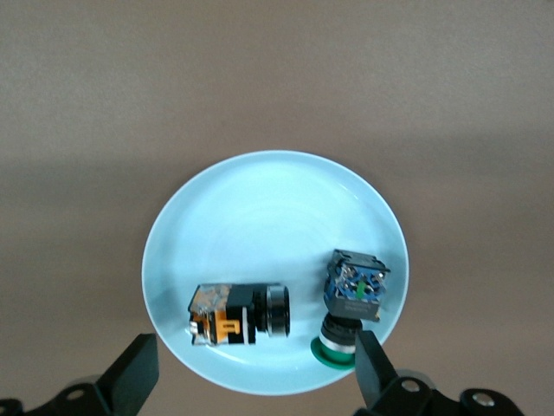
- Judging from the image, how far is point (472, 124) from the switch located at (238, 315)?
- 206 mm.
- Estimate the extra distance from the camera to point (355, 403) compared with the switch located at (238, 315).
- 68 mm.
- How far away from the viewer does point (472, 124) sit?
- 231 mm.
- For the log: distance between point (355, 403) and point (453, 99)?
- 254 mm.
